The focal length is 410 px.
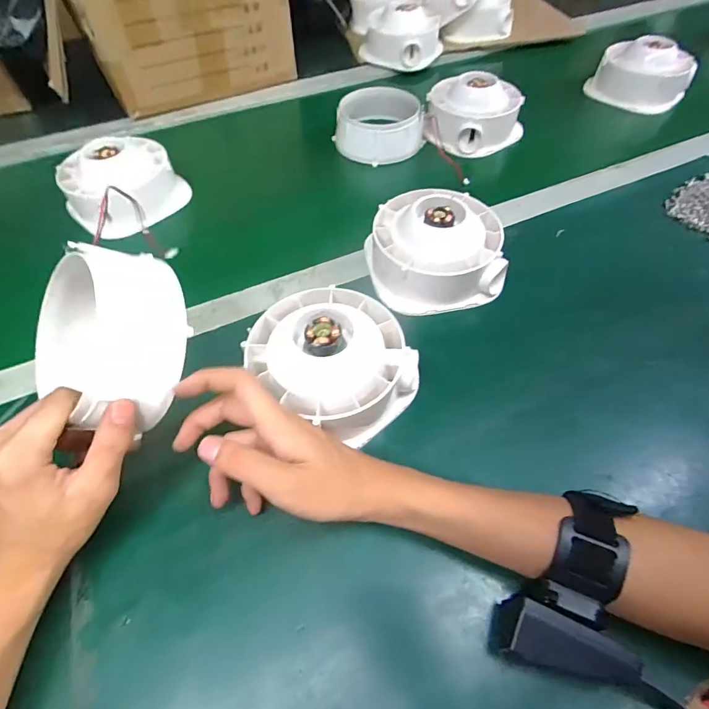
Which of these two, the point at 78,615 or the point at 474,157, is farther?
the point at 474,157

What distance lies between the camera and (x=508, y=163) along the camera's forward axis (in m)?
0.899

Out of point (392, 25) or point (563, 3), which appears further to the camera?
point (563, 3)

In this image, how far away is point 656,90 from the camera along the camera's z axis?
0.629 m

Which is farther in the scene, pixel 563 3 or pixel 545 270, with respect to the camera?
pixel 563 3

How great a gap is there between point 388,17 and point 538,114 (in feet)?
1.139

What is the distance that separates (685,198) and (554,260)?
7.48 inches

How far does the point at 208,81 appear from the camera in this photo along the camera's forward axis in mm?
644

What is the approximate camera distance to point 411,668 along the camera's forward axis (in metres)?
0.264

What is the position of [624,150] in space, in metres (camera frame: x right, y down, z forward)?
(0.481, -0.364, 0.729)

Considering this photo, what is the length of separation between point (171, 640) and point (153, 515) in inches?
3.35

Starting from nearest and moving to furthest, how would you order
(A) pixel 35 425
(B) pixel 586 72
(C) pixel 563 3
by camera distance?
1. (A) pixel 35 425
2. (B) pixel 586 72
3. (C) pixel 563 3

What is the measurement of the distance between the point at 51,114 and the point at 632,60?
0.932 metres

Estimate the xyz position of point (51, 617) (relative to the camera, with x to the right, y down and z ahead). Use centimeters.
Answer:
(-19.7, 17.1, 26.6)

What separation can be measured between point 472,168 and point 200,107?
1.464 ft

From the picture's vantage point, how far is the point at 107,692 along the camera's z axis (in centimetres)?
25.1

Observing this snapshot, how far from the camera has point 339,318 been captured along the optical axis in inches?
12.76

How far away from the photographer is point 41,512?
0.775 ft

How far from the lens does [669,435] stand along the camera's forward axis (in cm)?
37.2

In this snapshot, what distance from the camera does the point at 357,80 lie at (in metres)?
0.714

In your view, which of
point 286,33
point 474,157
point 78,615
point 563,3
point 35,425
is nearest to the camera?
point 35,425

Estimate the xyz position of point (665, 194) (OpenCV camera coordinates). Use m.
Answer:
(0.384, -0.197, 0.506)

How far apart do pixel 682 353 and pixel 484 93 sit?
430 millimetres
